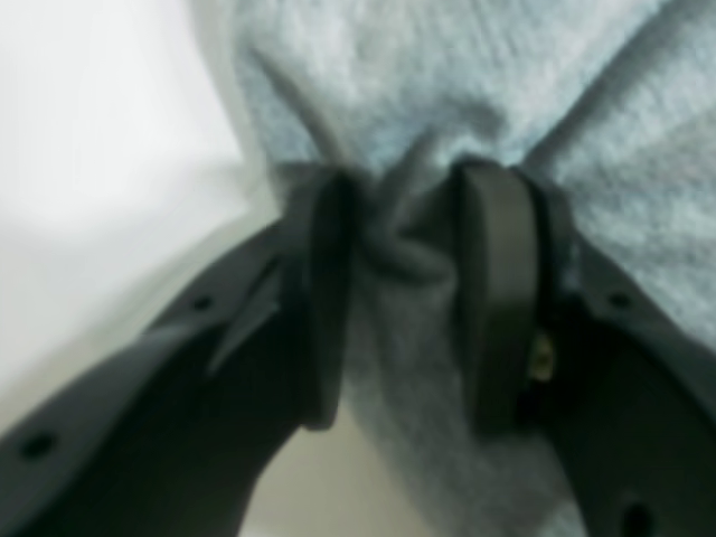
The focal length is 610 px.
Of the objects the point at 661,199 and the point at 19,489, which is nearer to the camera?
the point at 19,489

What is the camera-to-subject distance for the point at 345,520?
12.2cm

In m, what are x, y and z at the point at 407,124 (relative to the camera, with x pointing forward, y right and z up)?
(0.101, 0.009, 0.024)

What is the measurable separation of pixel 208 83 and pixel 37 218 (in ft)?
0.131

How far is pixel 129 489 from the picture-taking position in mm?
65

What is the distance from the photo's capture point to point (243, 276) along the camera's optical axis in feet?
0.286

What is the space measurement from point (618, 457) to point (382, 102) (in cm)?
6.4

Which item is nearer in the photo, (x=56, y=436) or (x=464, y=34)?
(x=56, y=436)

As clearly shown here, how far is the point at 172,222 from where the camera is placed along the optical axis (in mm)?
117

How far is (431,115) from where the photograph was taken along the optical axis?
0.100 metres

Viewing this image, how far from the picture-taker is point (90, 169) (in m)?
0.116

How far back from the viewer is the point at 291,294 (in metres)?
0.086

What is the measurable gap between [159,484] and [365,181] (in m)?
0.056

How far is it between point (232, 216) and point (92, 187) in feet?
0.084

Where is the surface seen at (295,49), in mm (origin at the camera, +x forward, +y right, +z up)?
(101, -10, 36)

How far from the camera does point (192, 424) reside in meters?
0.075

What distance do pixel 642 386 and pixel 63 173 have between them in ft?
0.340

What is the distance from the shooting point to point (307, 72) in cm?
10.1

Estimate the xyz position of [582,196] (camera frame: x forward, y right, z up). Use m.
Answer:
(0.107, 0.041, 0.013)
